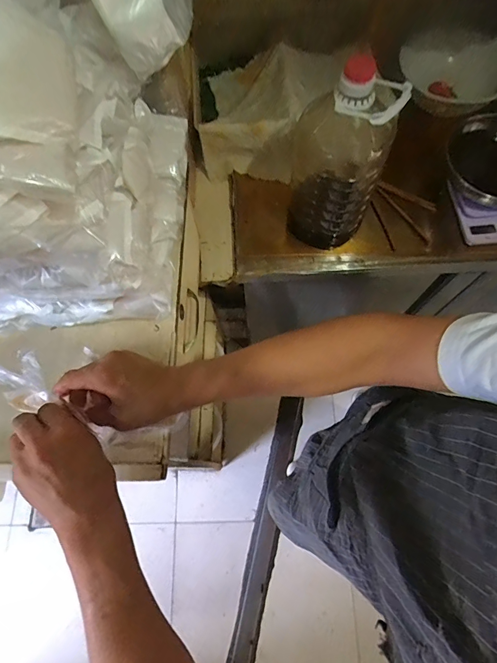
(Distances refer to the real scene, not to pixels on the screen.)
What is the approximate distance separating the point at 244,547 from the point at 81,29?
1.442 metres

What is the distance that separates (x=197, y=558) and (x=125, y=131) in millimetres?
1366

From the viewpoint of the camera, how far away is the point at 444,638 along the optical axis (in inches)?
9.33

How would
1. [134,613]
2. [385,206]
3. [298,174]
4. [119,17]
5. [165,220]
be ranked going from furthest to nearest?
1. [385,206]
2. [298,174]
3. [165,220]
4. [119,17]
5. [134,613]

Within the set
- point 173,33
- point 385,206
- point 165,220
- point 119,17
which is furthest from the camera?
point 385,206

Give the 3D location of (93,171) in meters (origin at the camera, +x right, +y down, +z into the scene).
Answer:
(-0.162, -0.167, 0.389)

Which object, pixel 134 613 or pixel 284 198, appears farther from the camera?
pixel 284 198

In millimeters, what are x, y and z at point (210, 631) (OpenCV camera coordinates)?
(-127, 998, 1242)

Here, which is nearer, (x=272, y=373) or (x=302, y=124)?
(x=272, y=373)

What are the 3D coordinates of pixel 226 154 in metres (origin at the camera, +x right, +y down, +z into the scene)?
(-0.051, -0.410, 0.866)

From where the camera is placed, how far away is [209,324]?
1220mm

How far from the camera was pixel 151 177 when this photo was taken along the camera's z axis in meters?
0.533

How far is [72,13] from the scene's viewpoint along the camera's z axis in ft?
1.361

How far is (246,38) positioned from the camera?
0.972m

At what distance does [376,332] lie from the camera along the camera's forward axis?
361 millimetres

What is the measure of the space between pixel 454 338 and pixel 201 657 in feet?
4.634

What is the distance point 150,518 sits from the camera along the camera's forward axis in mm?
1366

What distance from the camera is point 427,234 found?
0.817m

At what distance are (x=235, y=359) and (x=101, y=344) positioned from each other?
0.242 meters

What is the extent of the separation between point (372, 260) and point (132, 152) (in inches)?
20.51

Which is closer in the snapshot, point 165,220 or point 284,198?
point 165,220

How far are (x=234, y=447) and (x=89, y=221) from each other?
1193mm

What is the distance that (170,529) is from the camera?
1.356 m
